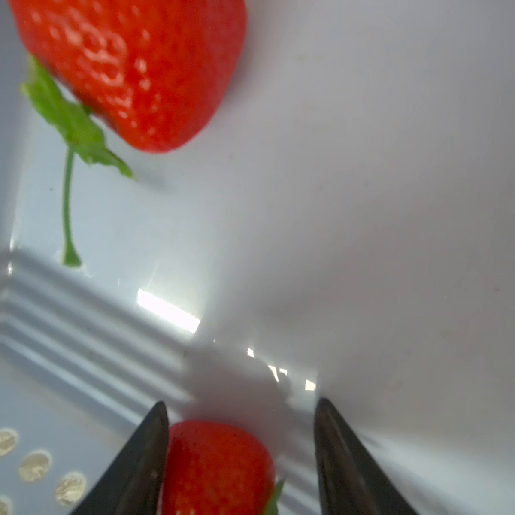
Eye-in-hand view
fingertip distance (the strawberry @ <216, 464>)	1.5cm.
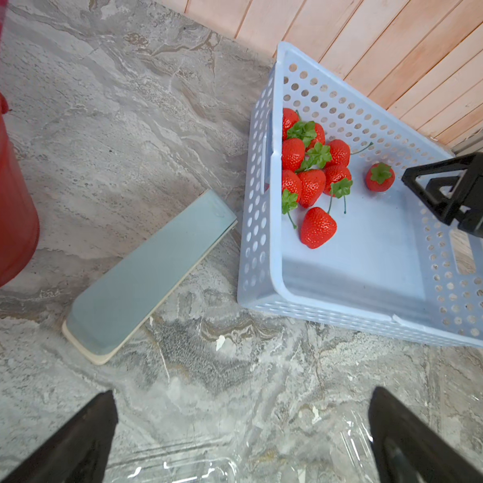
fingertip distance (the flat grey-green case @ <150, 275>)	9.6cm.
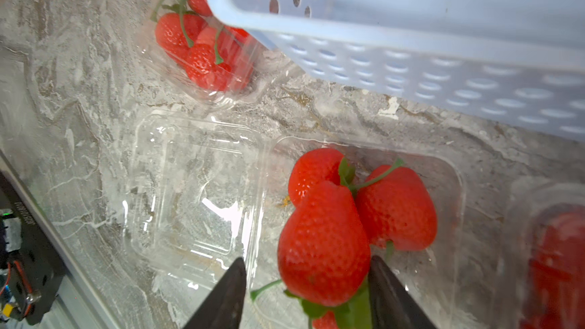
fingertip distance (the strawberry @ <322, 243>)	1.6cm.
